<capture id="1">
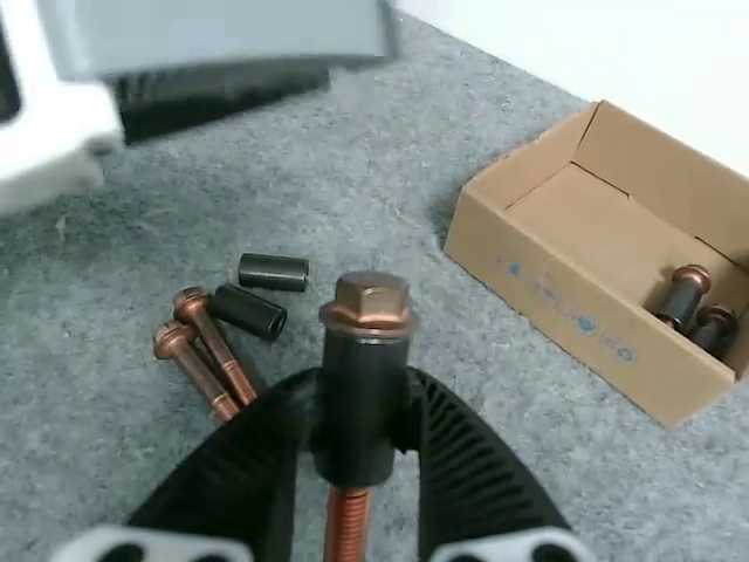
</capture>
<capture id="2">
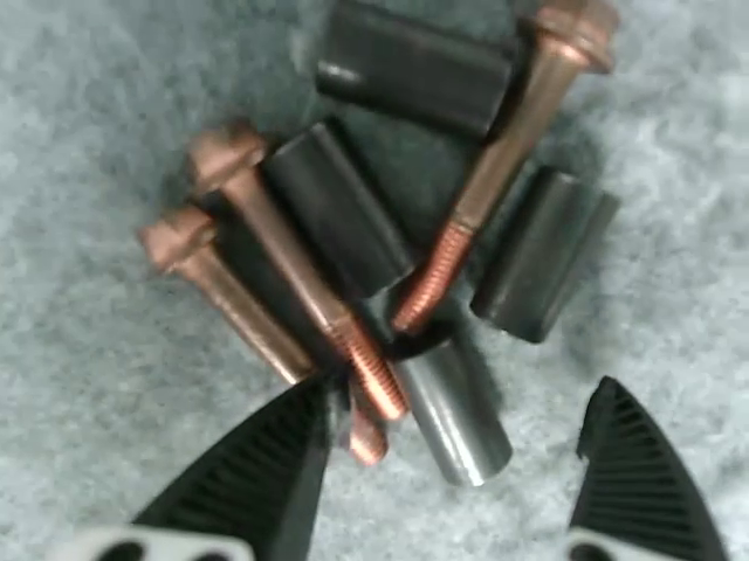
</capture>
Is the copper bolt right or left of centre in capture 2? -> right
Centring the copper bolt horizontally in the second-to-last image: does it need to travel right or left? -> right
